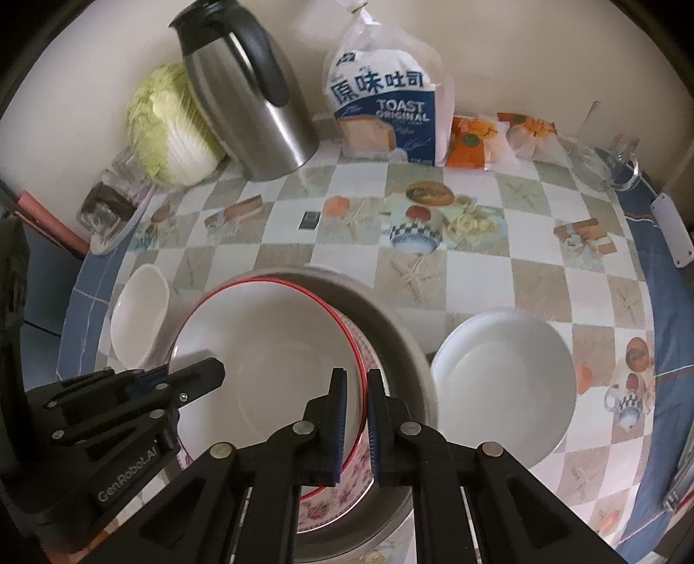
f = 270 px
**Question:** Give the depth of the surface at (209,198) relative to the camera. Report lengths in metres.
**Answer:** 0.345 metres

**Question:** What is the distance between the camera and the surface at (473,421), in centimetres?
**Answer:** 17.2 centimetres

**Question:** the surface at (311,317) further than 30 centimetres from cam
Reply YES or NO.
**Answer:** NO

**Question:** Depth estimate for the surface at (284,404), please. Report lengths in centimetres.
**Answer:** 15.6 centimetres

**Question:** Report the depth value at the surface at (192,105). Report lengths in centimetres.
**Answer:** 23.4 centimetres

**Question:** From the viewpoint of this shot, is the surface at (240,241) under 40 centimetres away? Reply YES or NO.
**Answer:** YES

